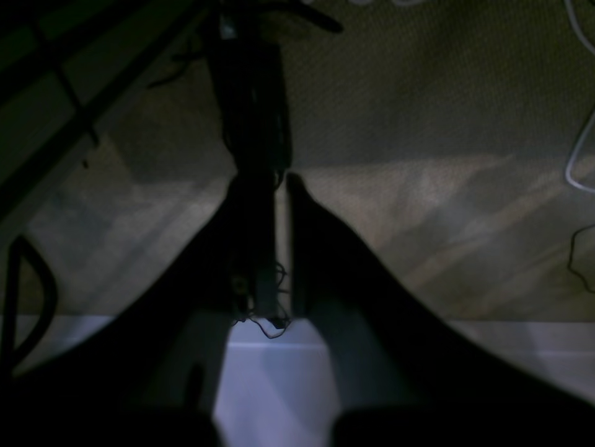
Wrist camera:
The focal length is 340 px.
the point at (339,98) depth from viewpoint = 24.0 inches
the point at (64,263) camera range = 39.8 inches
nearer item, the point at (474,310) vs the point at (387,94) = the point at (387,94)
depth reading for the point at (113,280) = 41.9 inches
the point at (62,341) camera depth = 48.2 inches
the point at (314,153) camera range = 27.3 inches
